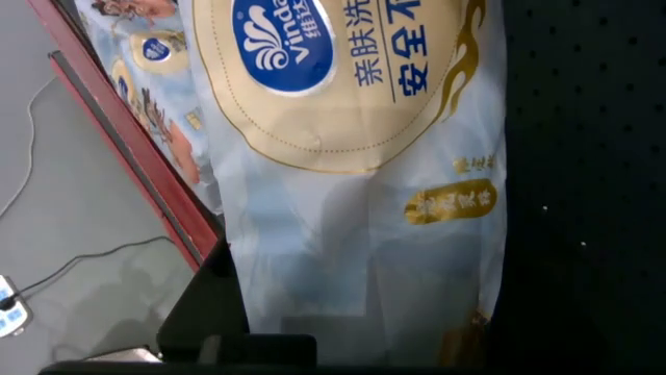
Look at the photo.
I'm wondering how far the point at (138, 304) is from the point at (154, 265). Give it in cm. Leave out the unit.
13.3

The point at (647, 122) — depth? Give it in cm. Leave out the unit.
28.7

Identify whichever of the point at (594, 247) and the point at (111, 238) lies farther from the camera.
point at (111, 238)

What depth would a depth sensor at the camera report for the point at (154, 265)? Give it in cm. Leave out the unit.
120.6

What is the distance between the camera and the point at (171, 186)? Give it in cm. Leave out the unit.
36.8

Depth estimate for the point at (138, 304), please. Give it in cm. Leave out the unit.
115.7

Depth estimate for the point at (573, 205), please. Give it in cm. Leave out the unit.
36.2

